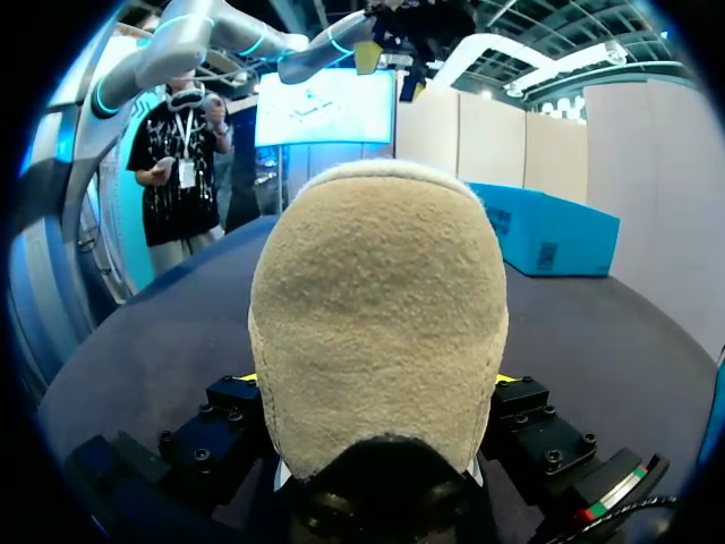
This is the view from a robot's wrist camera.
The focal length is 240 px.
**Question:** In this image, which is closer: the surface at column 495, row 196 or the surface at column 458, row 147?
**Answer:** the surface at column 495, row 196

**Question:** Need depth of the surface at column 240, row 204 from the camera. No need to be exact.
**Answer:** around 199cm

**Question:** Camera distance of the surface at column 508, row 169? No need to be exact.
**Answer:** around 200cm

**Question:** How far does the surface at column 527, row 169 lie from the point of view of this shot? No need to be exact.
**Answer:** around 197cm

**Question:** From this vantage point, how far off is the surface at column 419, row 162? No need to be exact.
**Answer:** around 181cm

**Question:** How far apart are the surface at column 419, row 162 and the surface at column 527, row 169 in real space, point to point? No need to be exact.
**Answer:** around 125cm

